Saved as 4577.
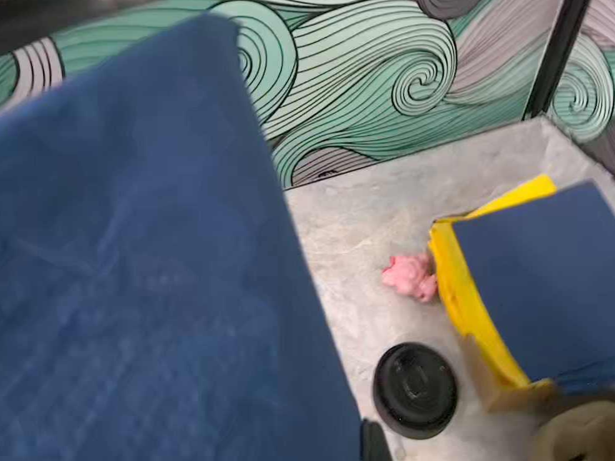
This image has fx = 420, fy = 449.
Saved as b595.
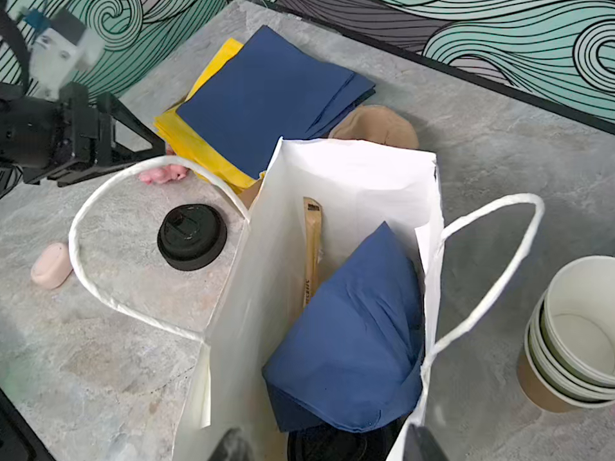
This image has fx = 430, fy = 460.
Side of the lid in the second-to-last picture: right.
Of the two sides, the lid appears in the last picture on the left.
